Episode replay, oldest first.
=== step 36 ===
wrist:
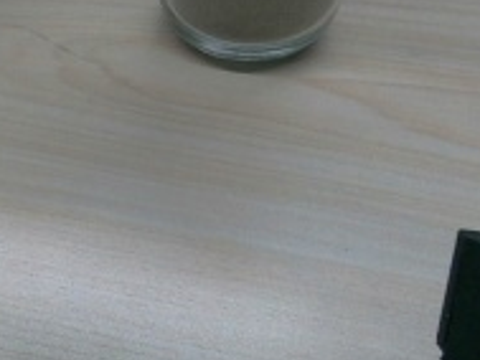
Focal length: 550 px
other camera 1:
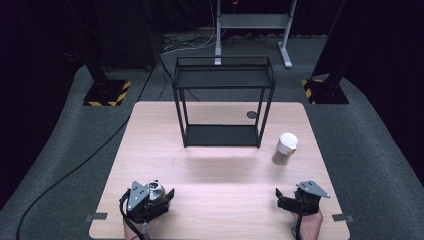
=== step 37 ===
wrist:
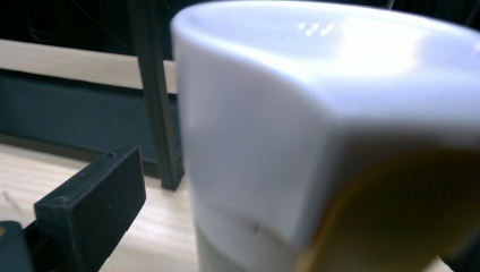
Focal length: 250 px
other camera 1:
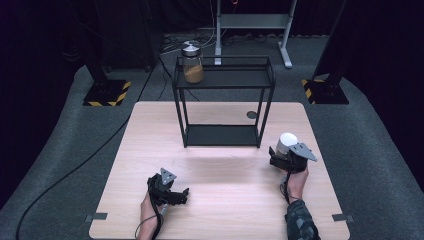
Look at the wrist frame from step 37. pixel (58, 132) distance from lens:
0.232 m.
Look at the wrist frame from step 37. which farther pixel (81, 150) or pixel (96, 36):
Pixel (96, 36).
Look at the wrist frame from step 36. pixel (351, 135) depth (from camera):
0.227 m.
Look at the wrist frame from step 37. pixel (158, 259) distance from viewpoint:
0.141 m.
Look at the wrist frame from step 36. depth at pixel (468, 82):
0.256 m.
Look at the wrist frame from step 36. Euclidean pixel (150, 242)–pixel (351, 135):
0.092 m.
